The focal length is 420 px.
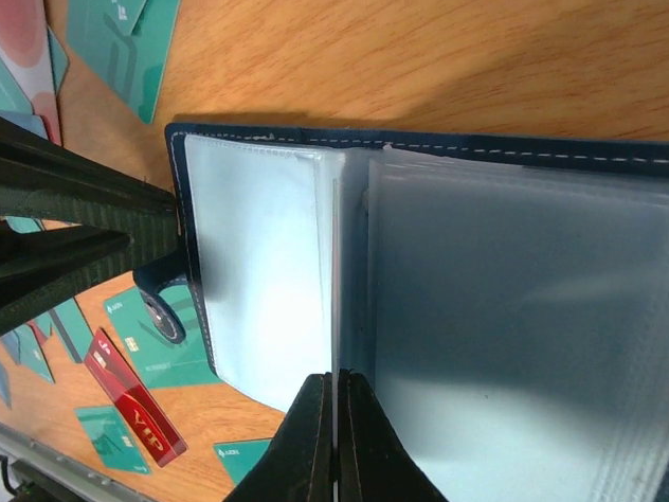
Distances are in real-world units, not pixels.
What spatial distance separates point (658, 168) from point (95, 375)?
0.991 ft

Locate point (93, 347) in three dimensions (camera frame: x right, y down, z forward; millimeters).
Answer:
(-146, 59, 251)

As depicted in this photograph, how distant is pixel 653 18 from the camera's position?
67mm

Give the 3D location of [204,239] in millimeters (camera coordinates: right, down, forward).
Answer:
(-44, -4, 142)

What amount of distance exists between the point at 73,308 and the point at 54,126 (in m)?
0.114

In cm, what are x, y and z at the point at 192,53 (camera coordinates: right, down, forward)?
(-4.3, -6.0, 12.5)

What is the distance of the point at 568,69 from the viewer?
75 millimetres

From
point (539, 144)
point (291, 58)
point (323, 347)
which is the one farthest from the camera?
point (323, 347)

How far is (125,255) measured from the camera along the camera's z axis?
137mm

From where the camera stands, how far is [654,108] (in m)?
0.071

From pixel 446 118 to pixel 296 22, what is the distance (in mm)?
45

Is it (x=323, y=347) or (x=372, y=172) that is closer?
(x=372, y=172)

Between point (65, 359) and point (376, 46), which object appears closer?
point (376, 46)

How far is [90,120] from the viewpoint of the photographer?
0.168m

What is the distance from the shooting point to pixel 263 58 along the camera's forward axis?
0.111m

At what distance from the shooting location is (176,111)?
138mm

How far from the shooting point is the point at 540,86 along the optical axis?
7.9cm

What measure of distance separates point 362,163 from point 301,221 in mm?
26

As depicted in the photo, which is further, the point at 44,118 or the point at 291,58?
the point at 44,118

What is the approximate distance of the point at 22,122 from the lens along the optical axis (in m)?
0.197

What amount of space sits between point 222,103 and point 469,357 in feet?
0.326

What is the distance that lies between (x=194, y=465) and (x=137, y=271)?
143 millimetres

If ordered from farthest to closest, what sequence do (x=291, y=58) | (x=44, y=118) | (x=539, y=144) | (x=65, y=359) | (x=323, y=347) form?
1. (x=65, y=359)
2. (x=44, y=118)
3. (x=323, y=347)
4. (x=291, y=58)
5. (x=539, y=144)
